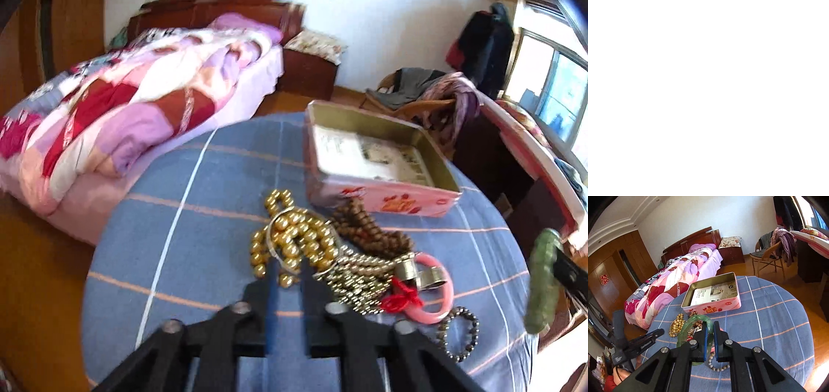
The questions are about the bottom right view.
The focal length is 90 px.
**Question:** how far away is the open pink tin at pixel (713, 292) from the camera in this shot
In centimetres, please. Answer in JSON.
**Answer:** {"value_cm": 37.5}

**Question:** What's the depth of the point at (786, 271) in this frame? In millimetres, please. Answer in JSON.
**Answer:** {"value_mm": 1145}

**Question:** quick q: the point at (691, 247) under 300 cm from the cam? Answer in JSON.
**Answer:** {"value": true}

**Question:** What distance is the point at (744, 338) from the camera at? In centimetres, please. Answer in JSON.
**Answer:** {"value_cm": 19.7}

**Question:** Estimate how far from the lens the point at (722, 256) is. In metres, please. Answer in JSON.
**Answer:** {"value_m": 1.960}

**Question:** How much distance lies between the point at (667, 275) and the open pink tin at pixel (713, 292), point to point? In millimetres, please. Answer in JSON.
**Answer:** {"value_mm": 918}

